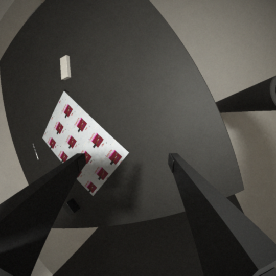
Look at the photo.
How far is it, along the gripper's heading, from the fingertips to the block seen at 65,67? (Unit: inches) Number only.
13.4
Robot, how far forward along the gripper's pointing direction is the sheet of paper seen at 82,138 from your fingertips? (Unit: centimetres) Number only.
31.3
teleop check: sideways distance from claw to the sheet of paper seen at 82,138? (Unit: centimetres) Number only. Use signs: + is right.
-15.9
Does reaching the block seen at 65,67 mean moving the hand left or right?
left
